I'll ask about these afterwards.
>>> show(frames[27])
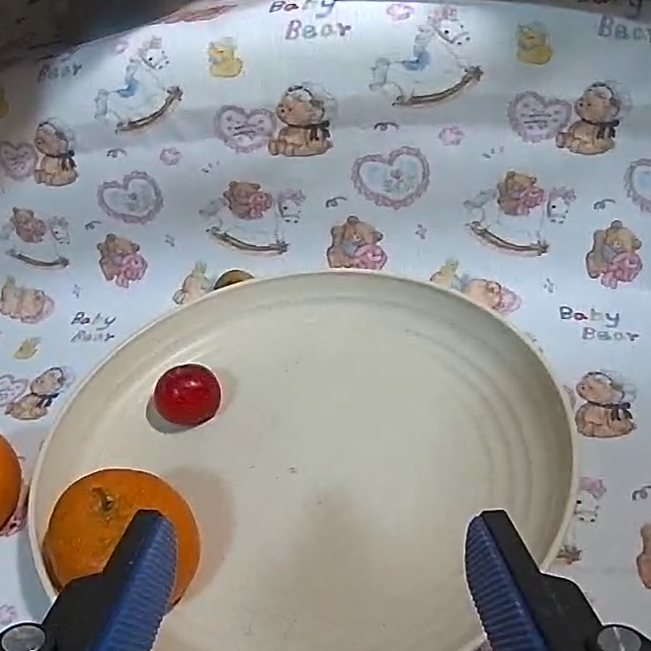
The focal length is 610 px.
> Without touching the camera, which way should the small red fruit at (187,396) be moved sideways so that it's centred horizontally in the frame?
right
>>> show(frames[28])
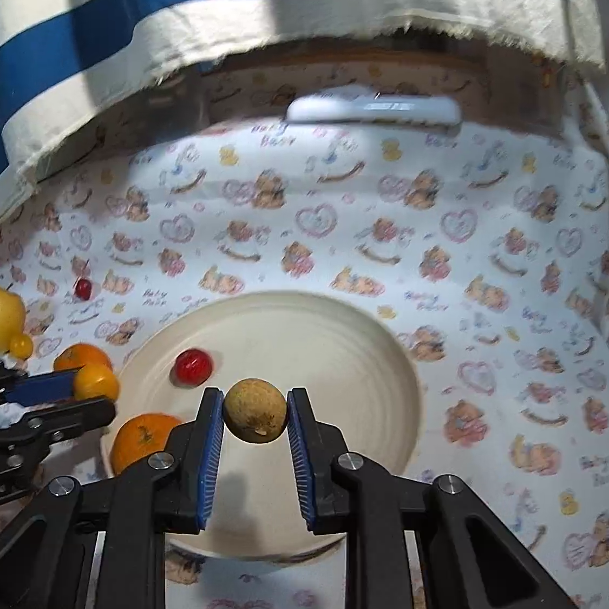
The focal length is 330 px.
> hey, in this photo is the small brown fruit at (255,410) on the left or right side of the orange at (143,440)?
right
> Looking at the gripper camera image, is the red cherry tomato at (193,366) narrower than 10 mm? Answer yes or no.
no
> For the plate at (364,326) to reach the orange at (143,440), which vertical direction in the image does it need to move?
down
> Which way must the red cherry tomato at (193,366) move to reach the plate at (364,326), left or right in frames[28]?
right
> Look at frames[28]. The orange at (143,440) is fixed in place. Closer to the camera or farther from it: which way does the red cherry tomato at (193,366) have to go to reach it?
closer
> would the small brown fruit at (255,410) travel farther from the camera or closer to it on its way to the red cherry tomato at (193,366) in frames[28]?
farther
